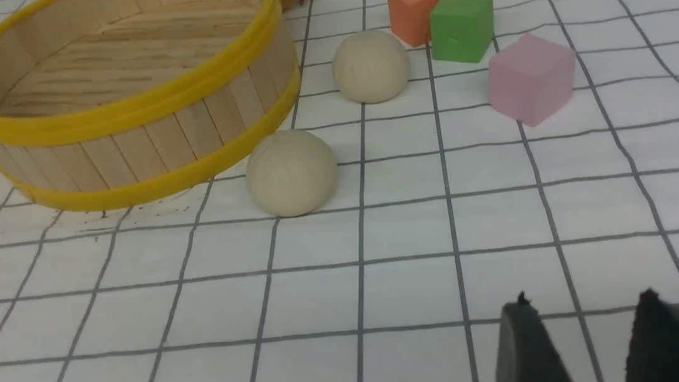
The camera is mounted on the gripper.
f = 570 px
Distance between point (32, 181) and the basket at (134, 134) please
[centimetres] Round it. -> roughly 9 cm
Distance between point (601, 312) and point (253, 30) please
[centimetres] Round it. -> roughly 25 cm
Distance between point (119, 319) and point (169, 224) please
[centimetres] Round it. -> roughly 6 cm
Distance between point (343, 211) and point (379, 52) please
[centimetres] Round it. -> roughly 12 cm
